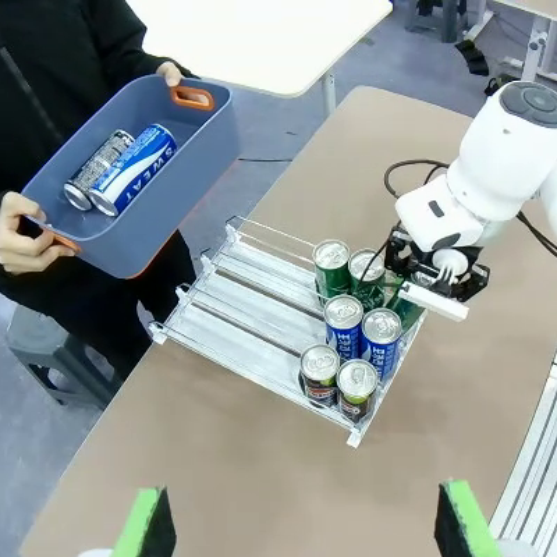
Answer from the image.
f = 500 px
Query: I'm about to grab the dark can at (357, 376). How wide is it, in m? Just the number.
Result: 0.045
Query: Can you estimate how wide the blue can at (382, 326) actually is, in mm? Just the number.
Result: 47
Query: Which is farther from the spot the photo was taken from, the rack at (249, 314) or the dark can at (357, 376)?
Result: rack
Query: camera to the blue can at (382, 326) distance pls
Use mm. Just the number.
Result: 632
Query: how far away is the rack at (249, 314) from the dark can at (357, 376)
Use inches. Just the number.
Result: 10.4
